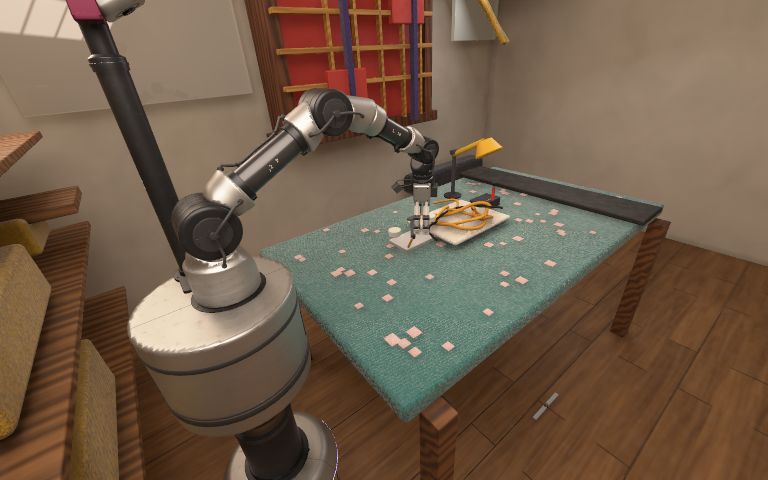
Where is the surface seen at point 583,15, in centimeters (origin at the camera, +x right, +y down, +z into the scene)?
(167.6, -188.5, 275.4)

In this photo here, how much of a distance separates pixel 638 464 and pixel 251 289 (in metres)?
1.645

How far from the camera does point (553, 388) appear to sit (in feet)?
5.362

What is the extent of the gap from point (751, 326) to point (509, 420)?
164.1cm

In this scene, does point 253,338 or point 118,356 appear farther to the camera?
point 118,356

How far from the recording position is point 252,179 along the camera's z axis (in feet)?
2.203

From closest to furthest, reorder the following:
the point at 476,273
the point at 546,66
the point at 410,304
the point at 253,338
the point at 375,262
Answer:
the point at 253,338
the point at 410,304
the point at 476,273
the point at 375,262
the point at 546,66

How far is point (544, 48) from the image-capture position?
307.5cm

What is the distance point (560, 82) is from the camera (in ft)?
10.053

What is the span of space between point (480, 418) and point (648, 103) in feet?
9.049

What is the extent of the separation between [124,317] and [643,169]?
378.1 centimetres

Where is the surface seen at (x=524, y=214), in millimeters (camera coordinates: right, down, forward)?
(689, -125, 1608)

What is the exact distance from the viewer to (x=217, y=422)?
2.258 ft

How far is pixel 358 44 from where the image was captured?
2.158 metres

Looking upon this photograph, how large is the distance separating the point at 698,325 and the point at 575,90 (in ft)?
7.042

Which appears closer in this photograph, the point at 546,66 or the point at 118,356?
the point at 118,356

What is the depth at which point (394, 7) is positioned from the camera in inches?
86.66

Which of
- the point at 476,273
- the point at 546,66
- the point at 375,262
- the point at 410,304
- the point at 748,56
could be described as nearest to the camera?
the point at 410,304

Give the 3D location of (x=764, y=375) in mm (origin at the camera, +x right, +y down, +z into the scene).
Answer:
(1887, 672, 1626)

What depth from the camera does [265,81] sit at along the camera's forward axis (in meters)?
2.154

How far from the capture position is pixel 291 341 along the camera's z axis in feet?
2.446

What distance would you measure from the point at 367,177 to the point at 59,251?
2.184m

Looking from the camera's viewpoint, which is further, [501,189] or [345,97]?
[501,189]
